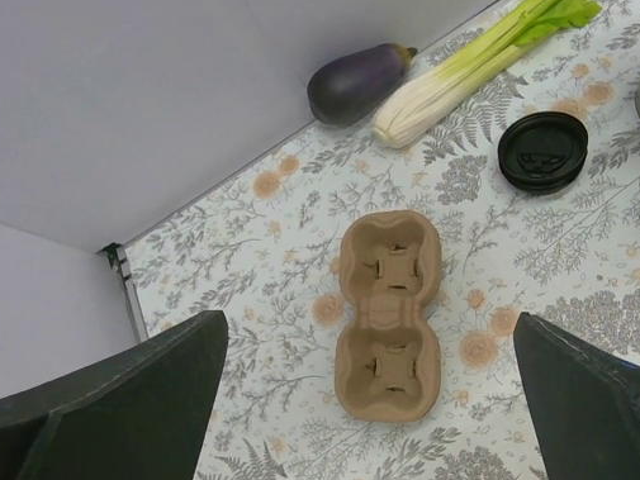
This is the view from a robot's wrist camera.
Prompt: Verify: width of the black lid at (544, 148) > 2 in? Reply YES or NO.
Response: YES

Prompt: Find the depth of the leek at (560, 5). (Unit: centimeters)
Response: 58.8 cm

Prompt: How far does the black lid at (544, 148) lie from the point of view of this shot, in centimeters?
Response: 53.9 cm

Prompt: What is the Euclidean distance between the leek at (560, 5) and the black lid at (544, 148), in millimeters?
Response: 194 mm

